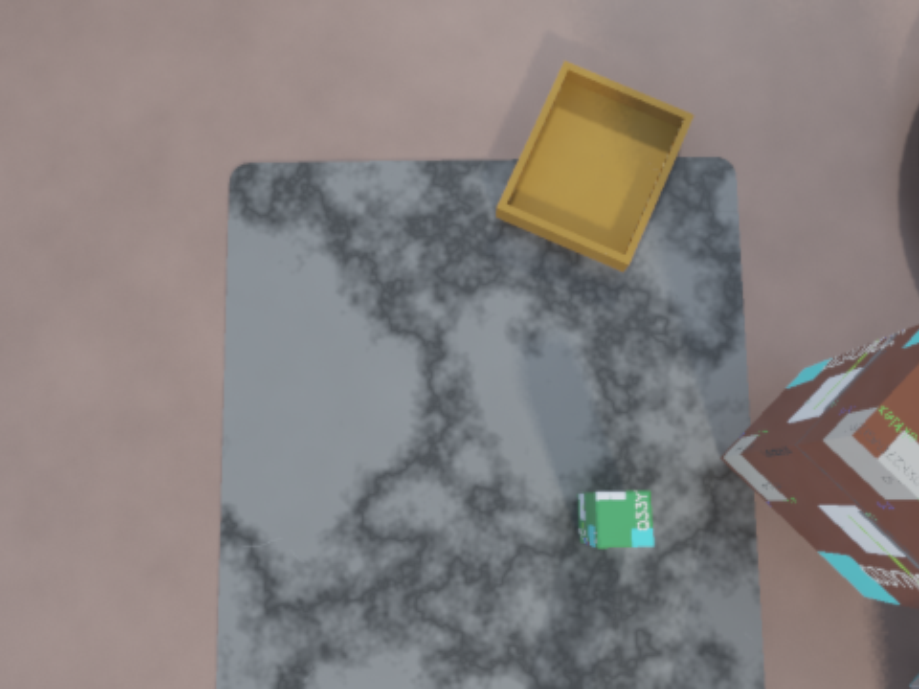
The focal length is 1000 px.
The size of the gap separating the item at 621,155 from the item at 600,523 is 3.9 inches.
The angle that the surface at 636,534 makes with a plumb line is 88 degrees.
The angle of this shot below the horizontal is 81 degrees.
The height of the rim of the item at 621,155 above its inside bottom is 0.5 inches.
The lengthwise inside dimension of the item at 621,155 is 2.8 inches.
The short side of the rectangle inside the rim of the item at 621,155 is 2.3 inches.
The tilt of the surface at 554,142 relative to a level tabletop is 0 degrees.
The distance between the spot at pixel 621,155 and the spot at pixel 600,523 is 7.0 inches.
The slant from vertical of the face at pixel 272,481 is 90 degrees.
